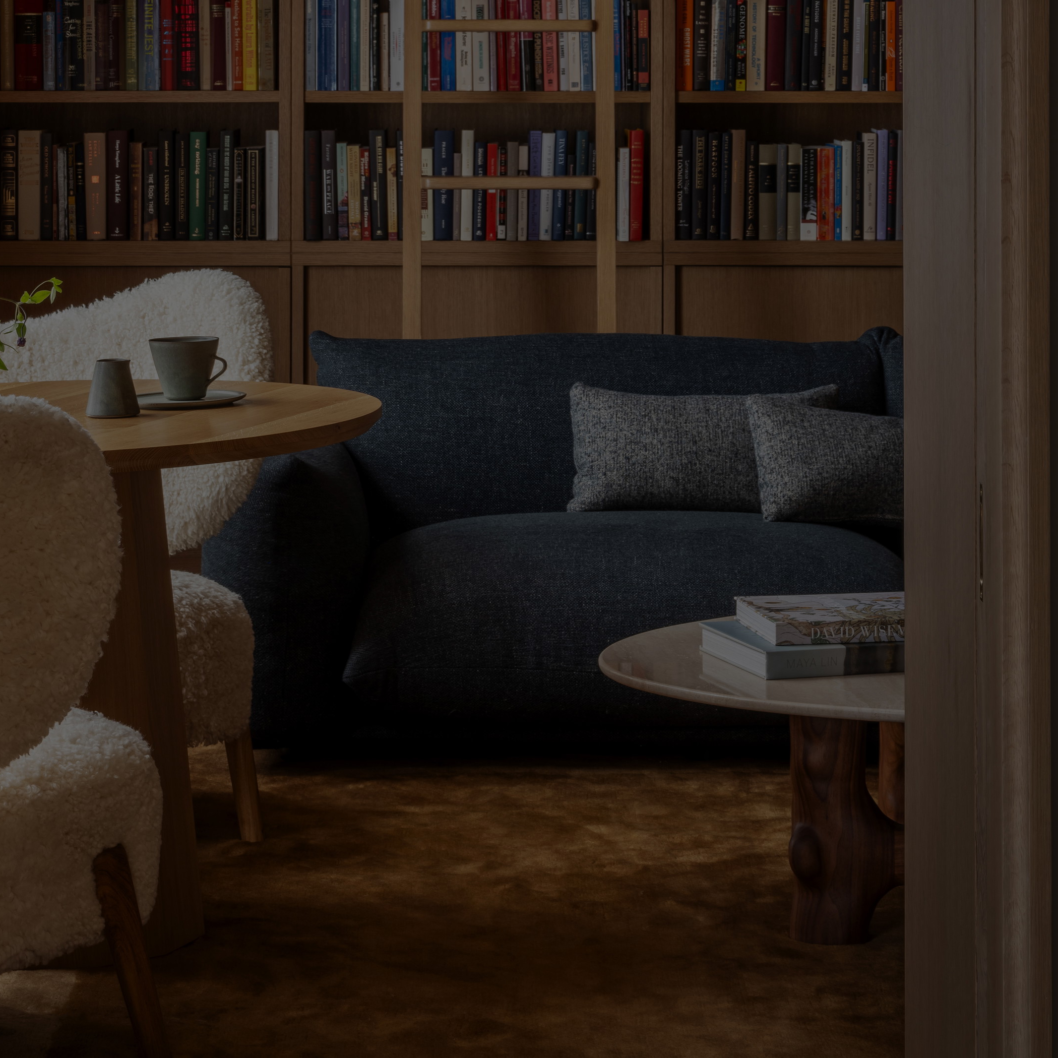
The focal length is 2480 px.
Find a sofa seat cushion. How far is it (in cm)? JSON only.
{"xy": [570, 607], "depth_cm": 424.9}
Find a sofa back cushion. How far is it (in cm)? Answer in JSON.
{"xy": [522, 408], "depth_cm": 480.5}
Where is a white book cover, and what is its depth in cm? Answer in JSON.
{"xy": [825, 616], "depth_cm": 343.9}
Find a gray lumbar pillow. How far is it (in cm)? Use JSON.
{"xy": [667, 450], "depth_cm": 464.6}
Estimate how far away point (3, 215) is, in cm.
599.7
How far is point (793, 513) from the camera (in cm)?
451.8
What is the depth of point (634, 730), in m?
4.32
